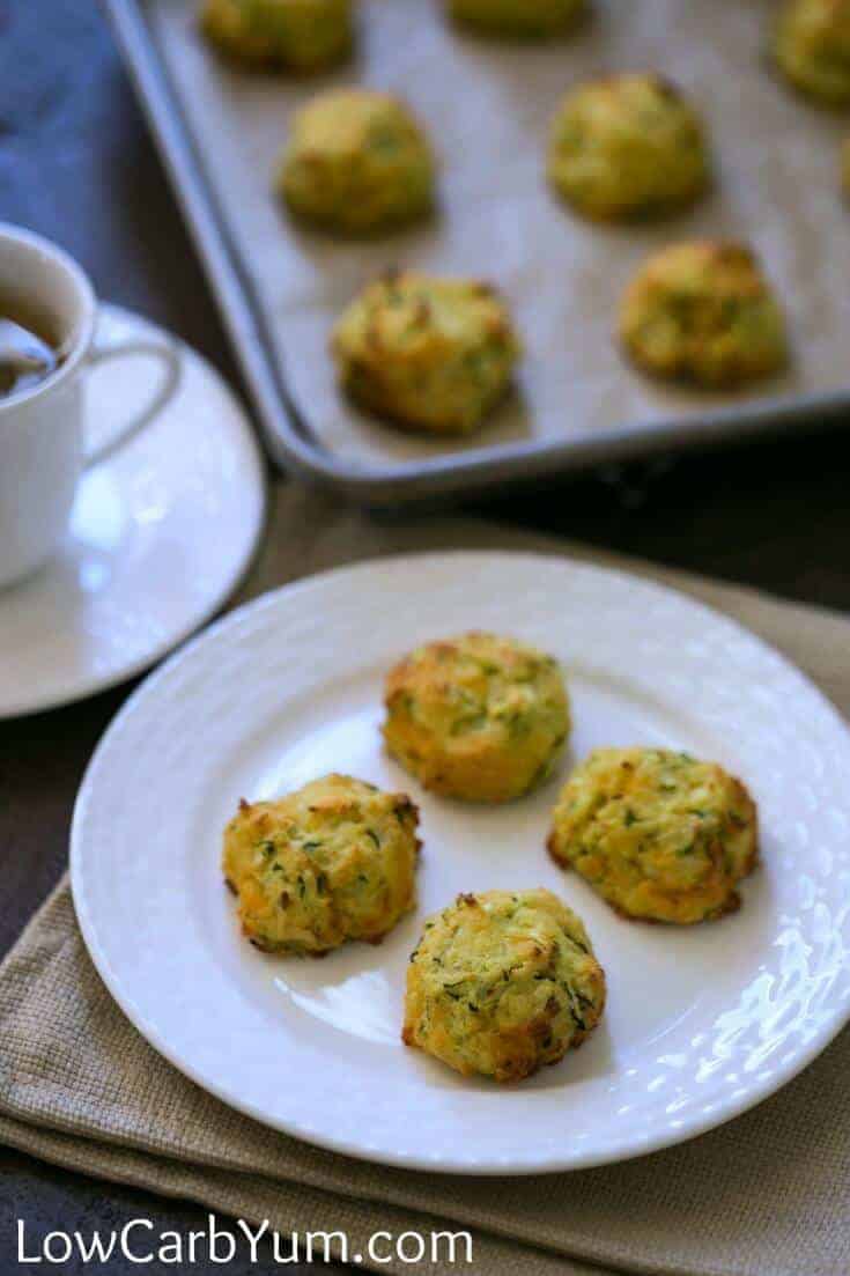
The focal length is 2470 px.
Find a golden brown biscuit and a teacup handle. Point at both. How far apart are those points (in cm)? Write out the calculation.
Golden brown biscuit: pixel (656, 833), depth ≈ 60.0 cm
Teacup handle: pixel (150, 407), depth ≈ 70.0 cm
Offset in the image plane ≈ 17.5 cm
Depth offset = 70.0 - 60.0 = 10.0 cm
Distance = √(offset in the image plane² + depth offset²) = √(17.5² + 10.0²) = 20.2 cm
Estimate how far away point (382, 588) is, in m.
0.669
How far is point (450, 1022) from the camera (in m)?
0.567
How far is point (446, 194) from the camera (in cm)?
81.3
